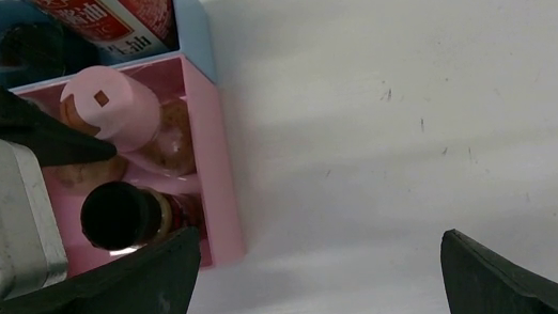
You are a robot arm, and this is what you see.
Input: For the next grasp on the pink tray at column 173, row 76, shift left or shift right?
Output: Easy: left.
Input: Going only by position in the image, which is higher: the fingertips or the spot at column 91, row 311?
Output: In the image, the fingertips appear higher than the spot at column 91, row 311.
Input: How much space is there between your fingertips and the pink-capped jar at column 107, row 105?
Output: Distance is 17.5 centimetres.
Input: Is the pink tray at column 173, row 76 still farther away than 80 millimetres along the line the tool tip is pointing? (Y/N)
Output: Y
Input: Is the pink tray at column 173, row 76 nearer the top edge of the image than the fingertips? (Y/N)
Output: Y.
